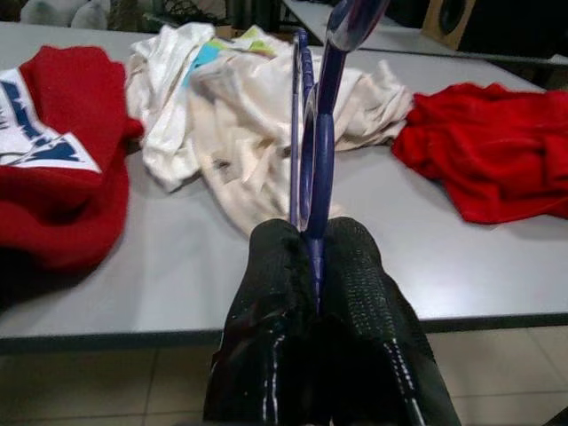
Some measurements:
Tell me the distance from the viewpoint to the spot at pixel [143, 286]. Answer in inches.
9.1 in
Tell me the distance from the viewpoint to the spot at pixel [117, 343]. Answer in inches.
8.0 in
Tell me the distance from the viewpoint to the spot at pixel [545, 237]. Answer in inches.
12.5 in
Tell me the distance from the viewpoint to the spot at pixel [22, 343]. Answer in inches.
7.6 in
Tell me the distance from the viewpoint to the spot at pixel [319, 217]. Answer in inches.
3.2 in
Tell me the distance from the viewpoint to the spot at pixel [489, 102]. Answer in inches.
16.0 in
